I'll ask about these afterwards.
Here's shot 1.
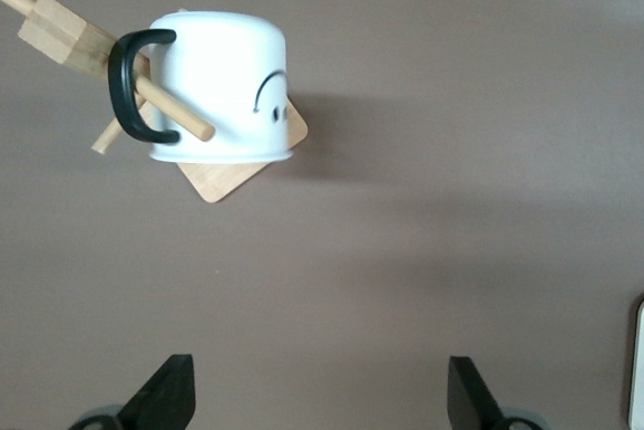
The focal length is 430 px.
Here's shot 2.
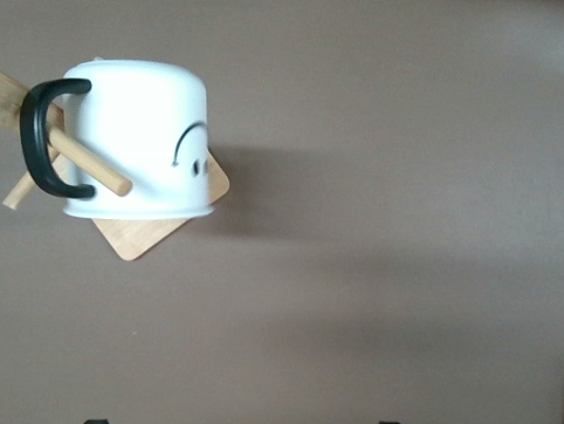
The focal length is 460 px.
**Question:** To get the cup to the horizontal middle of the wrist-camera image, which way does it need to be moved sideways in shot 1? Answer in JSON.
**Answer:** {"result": "right"}

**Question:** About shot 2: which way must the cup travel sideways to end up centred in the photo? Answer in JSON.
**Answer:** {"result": "right"}

